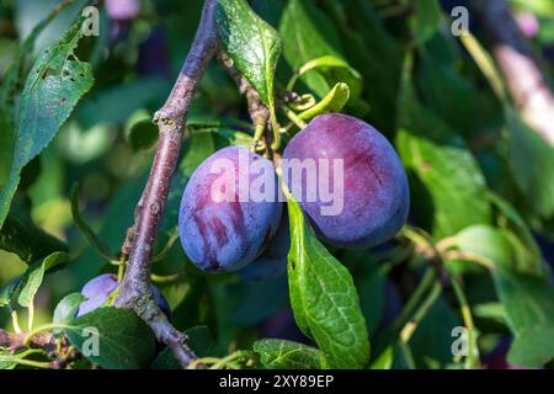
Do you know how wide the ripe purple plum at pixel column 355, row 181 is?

4.2 centimeters

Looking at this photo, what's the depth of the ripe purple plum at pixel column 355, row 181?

37.8 centimeters

